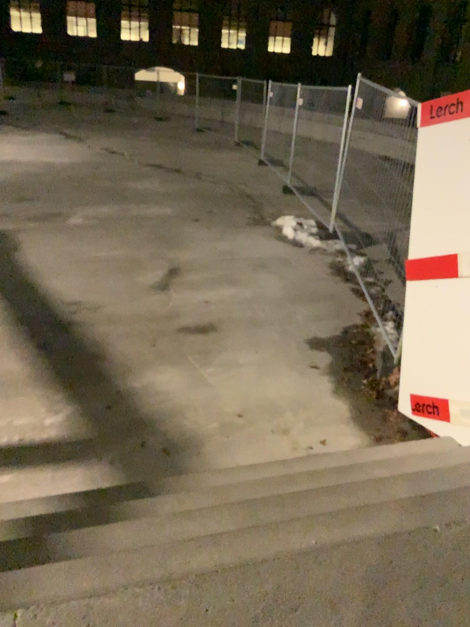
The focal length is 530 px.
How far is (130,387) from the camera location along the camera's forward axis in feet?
12.8

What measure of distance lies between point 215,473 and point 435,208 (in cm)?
213

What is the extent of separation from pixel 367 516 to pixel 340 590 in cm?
51

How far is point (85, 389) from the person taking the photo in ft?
12.5

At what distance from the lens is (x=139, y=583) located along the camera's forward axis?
1.63 m

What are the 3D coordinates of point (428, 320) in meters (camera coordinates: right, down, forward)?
(1.29, 0.09, 3.50)

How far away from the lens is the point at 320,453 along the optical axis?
10.6 feet

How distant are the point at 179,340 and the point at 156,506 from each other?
7.38 feet

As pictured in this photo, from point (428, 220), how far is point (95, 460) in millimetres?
2568

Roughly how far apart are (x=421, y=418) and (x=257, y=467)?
4.17 ft

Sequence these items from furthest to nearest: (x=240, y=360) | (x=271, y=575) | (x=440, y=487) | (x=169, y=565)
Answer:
(x=240, y=360), (x=440, y=487), (x=169, y=565), (x=271, y=575)

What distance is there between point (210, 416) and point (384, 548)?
2.04 metres

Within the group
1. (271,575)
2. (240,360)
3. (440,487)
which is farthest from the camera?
(240,360)

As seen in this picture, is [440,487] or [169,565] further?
[440,487]

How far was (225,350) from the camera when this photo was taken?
4469 mm

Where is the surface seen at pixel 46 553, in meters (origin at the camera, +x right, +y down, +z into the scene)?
(-0.70, 0.92, 1.95)

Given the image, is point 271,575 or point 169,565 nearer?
point 271,575

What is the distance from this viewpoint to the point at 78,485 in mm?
2805

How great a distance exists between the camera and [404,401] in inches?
144

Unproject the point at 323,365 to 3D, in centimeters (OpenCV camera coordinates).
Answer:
(74, 48, 434)

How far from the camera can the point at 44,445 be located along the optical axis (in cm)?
325

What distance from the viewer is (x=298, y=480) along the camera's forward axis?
8.68 feet
